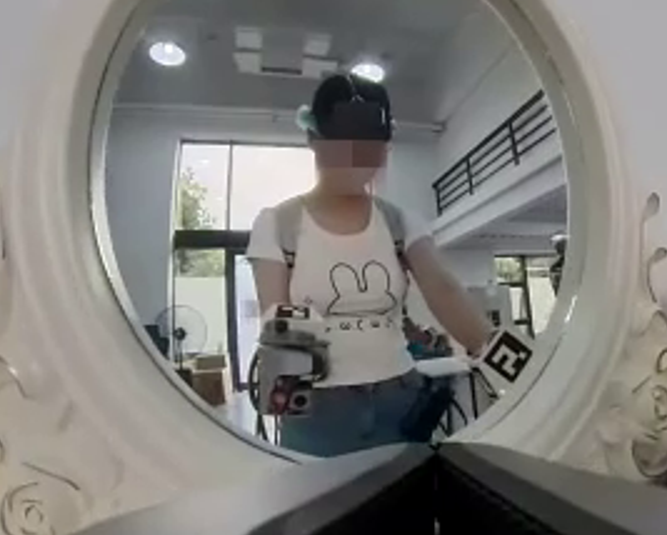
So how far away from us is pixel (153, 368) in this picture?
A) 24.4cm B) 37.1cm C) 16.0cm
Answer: A) 24.4cm
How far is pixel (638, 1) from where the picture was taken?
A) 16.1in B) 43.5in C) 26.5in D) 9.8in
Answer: A) 16.1in
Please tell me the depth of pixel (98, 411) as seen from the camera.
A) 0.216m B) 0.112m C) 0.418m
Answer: A) 0.216m
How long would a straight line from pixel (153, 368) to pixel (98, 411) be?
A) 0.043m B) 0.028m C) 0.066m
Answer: A) 0.043m
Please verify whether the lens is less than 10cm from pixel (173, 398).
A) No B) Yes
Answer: A) No
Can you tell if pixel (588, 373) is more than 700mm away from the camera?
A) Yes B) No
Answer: B) No
